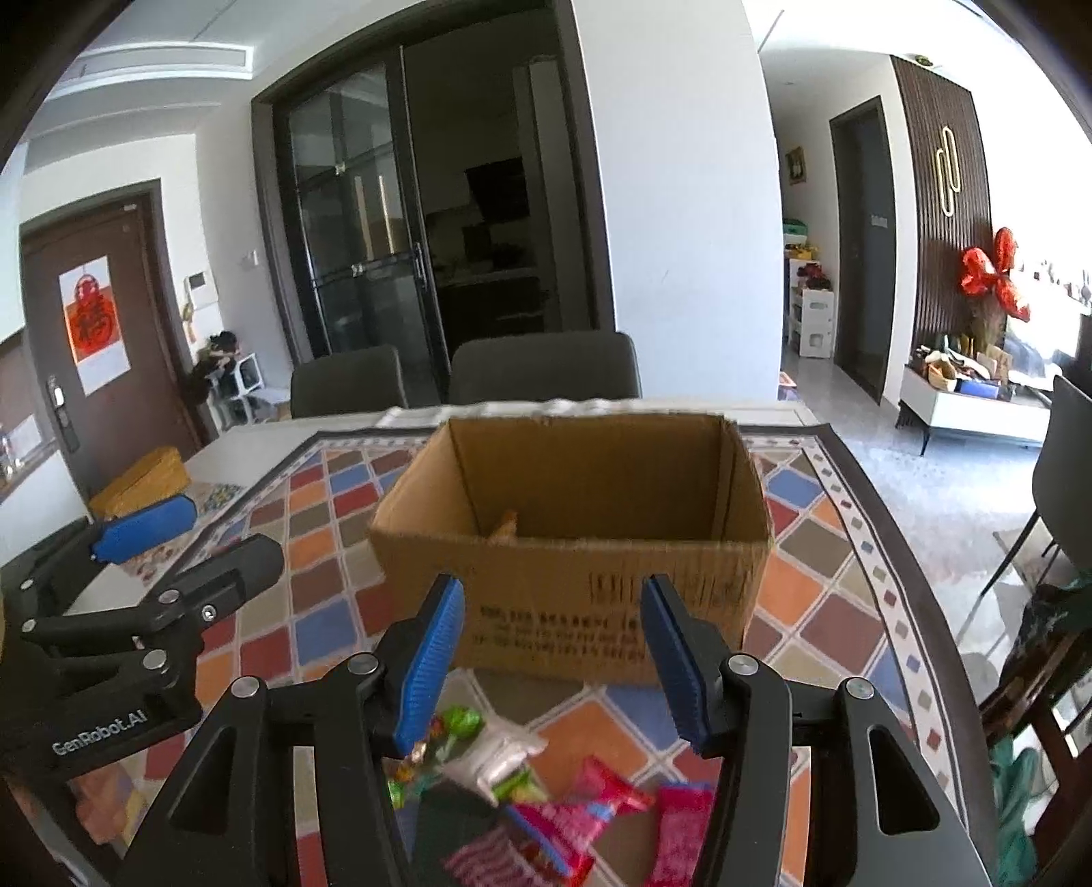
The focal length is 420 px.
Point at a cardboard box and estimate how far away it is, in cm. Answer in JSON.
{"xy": [615, 500], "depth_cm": 35.7}
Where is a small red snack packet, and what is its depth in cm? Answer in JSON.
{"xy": [684, 805], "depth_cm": 18.4}
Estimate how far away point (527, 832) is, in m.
0.172
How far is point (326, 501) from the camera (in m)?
0.558
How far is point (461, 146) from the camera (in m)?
1.464
